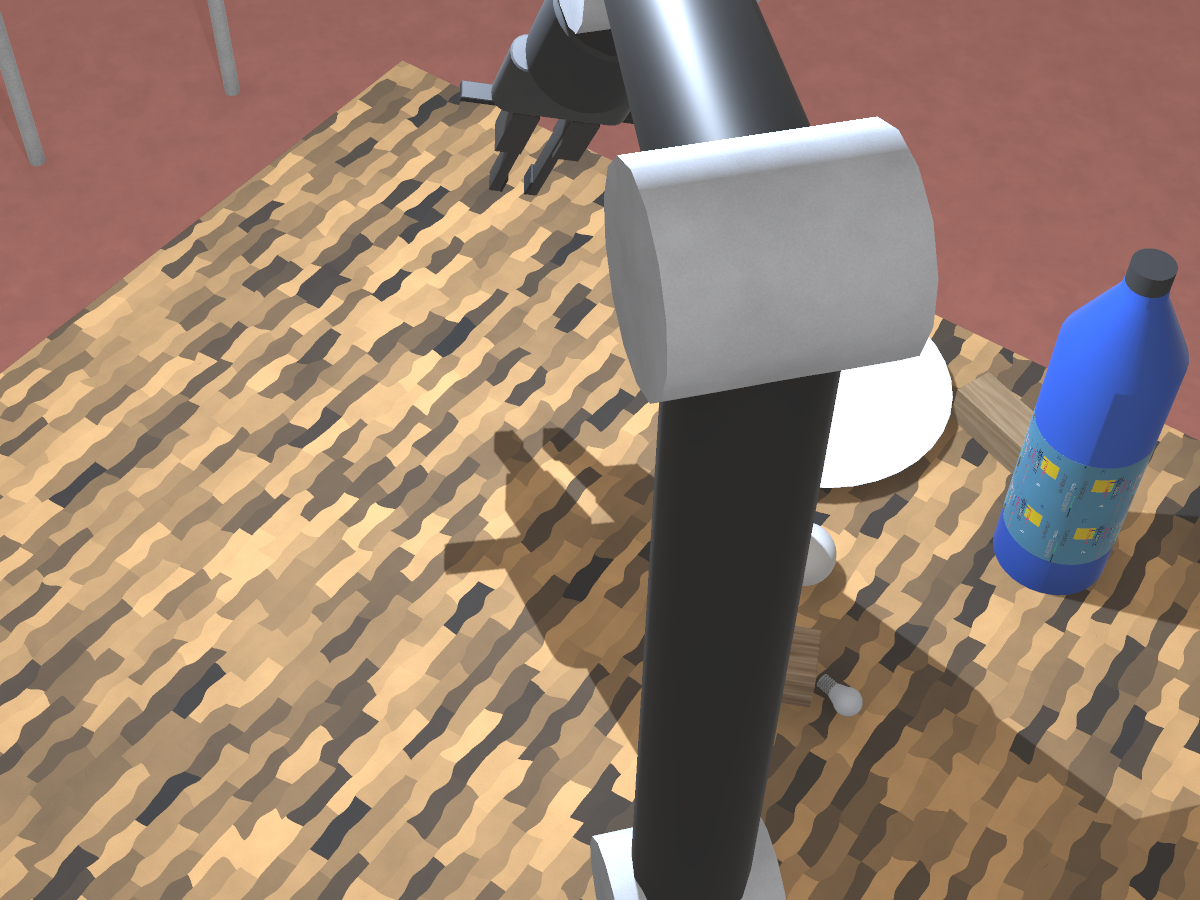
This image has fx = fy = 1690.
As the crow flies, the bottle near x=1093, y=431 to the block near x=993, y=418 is 0.2 meters.
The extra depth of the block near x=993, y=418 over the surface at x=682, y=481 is 0.7 meters.
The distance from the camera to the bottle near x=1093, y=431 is 1.2 meters.
